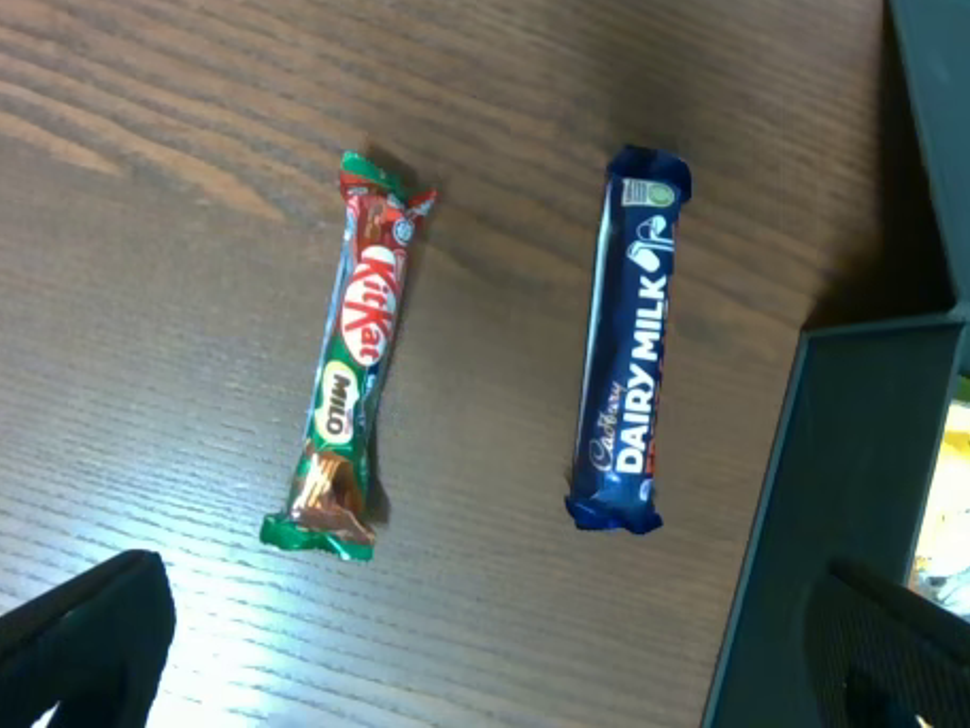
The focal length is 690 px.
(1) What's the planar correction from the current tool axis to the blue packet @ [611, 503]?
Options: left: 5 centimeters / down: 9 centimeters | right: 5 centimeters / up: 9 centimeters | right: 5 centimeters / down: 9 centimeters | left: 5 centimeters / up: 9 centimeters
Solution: right: 5 centimeters / down: 9 centimeters
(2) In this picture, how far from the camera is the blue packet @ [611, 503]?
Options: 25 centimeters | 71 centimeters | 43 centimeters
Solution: 25 centimeters
